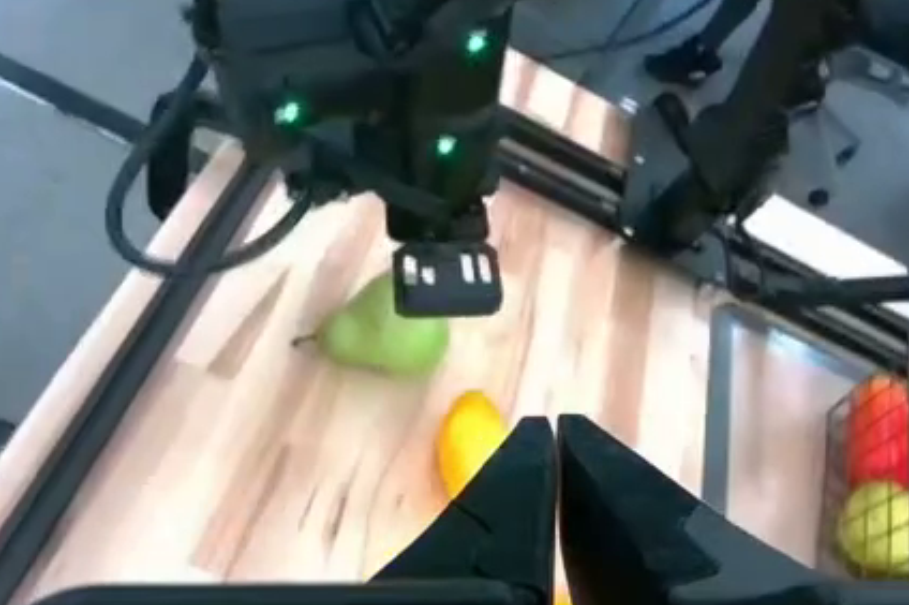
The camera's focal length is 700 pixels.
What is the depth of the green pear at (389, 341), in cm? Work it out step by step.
True size ≈ 7.5 cm
Edge pixels: (345, 304), (427, 373)
Apparent size = √((427 − 345)² + (373 − 304)²) = 107 px
Distance from the camera = focal length × true size ÷ apparent size = 700 × 7.5 ÷ 107 = 49.1 cm
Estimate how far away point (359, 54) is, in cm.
28.0
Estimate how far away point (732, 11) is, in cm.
200.5
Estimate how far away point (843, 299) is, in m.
0.689
